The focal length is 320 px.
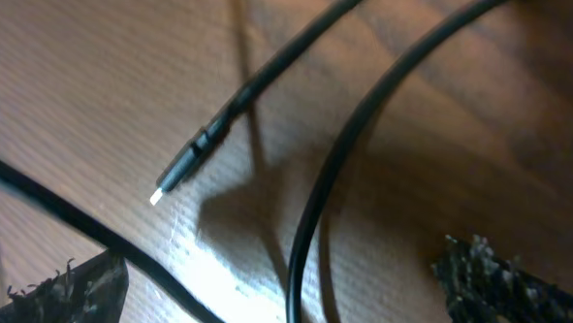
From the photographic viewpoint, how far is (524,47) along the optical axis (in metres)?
0.092

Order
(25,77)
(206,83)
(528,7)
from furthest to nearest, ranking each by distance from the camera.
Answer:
1. (25,77)
2. (206,83)
3. (528,7)

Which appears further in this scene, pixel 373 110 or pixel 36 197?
pixel 36 197

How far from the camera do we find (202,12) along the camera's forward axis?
0.115 meters

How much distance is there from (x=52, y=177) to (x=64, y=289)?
0.305 feet

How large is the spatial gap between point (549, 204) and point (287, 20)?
0.098 m

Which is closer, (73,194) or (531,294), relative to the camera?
(531,294)

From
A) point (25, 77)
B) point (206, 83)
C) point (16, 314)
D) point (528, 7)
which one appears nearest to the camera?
point (16, 314)

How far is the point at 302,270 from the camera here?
0.368ft

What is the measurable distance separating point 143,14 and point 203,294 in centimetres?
11.3

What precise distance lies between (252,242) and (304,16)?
8.2 cm

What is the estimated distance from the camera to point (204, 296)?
0.405 ft

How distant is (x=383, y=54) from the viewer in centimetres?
10.1

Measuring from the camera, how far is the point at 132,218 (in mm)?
129

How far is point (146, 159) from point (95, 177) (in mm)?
28

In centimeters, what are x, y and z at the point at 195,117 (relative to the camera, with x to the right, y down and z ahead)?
(-3.5, -1.7, 11.9)

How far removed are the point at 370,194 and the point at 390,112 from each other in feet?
0.090

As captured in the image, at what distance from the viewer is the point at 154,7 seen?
119 millimetres

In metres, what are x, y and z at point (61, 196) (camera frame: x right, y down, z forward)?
(-0.102, 0.016, 0.138)

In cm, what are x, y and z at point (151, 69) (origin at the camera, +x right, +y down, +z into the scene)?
(-5.3, -3.6, 12.2)

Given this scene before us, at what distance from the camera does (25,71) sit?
13.8 centimetres

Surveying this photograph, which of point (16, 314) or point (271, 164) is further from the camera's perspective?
point (271, 164)

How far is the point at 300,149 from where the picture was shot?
11.0cm
